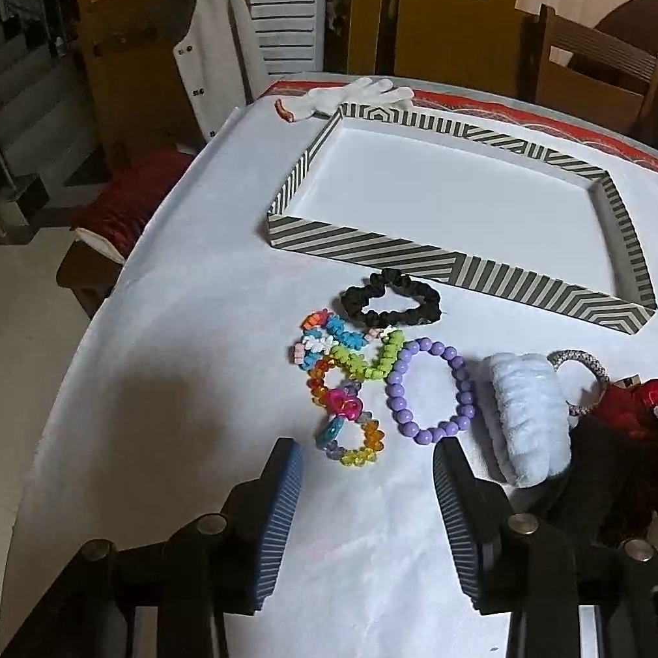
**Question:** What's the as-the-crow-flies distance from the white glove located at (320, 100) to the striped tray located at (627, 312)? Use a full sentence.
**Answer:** The striped tray located at (627, 312) lies at a distance from the white glove located at (320, 100) of about 44.7 cm.

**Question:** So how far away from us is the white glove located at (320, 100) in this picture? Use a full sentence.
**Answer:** The white glove located at (320, 100) has a depth from the camera of 46.0 cm.

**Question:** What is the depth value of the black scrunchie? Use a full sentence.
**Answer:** From the lens, the black scrunchie is about 27.9 cm away.

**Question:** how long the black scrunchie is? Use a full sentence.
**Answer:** The actual length of the black scrunchie is close to 7.1 cm.

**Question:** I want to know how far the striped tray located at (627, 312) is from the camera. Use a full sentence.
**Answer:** In this image, the depth of the striped tray located at (627, 312) is roughly 27.8 cm.

